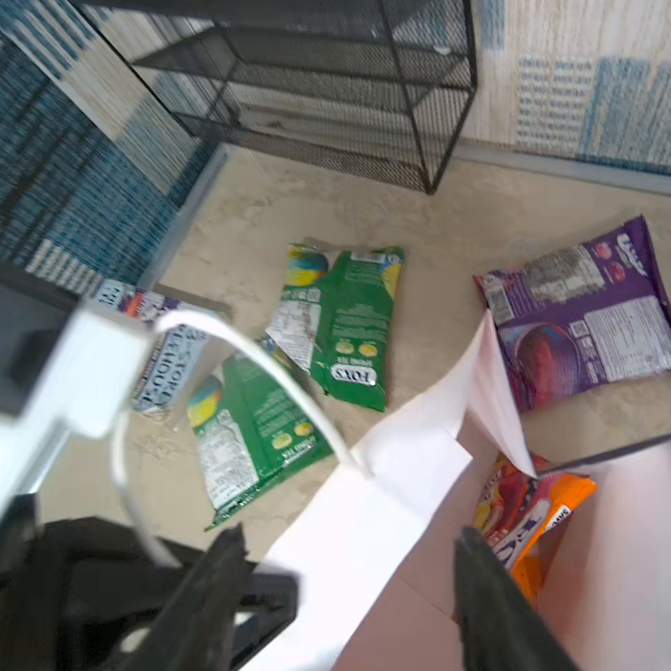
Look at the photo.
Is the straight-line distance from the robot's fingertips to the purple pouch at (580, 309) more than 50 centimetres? No.
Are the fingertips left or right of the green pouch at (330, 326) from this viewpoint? Right.
